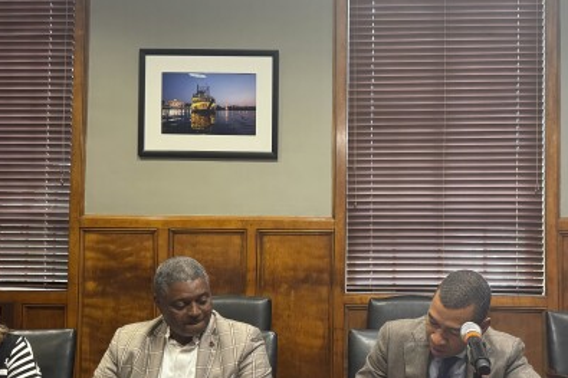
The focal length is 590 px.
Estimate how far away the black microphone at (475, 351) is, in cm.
134.4
